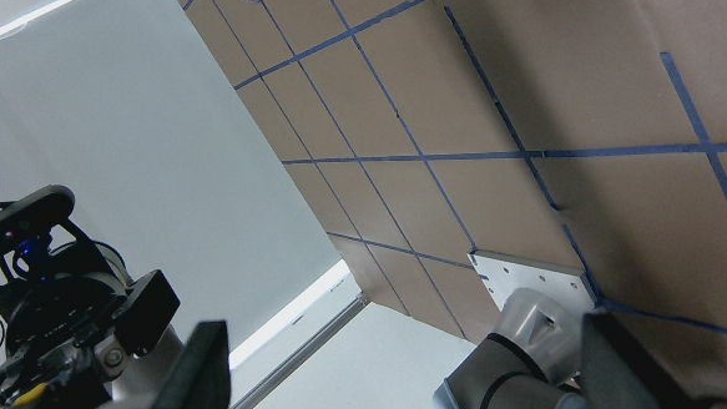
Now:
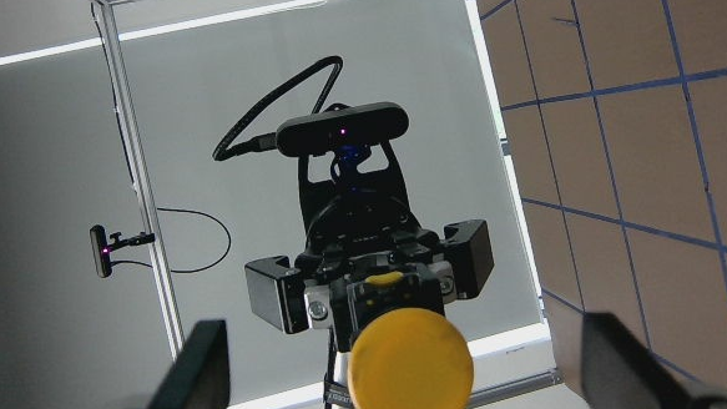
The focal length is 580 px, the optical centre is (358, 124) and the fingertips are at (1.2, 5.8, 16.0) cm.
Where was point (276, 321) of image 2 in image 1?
out of view
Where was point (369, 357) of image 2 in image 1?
out of view
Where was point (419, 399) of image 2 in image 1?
out of view
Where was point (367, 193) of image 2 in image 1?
[56, 281]
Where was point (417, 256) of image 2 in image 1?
[86, 340]
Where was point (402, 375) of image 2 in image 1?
out of view
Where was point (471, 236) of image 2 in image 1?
[138, 297]
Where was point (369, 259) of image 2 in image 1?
[56, 353]
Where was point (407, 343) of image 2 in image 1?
out of view
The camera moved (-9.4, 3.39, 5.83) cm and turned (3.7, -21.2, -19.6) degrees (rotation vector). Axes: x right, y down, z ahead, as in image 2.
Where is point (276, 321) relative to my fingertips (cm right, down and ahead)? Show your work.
In image 1: out of view, so can't triangulate
Estimated depth: about 28.4 cm
Right of the camera = (x - centre x) * depth / focal length = (276 - 358) * 28.4 / 580 = -4.0 cm
Down from the camera = (y - centre y) * depth / focal length = (321 - 124) * 28.4 / 580 = 9.6 cm
From the fingertips = (right, down, depth) - fingertips = (-4.0, 9.6, 28.4) - (1.2, 5.8, 16.0) = (-5.2, 3.8, 12.4) cm
Between the fingers? no
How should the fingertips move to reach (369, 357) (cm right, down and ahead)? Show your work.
In image 1: out of view, so can't triangulate
Estimated depth: about 17.8 cm
Right of the camera = (x - centre x) * depth / focal length = (369 - 358) * 17.8 / 580 = 0.3 cm
Down from the camera = (y - centre y) * depth / focal length = (357 - 124) * 17.8 / 580 = 7.2 cm
From the fingertips = (right, down, depth) - fingertips = (0.3, 7.2, 17.8) - (1.2, 5.8, 16.0) = (-0.9, 1.4, 1.8) cm
Between the fingers? no
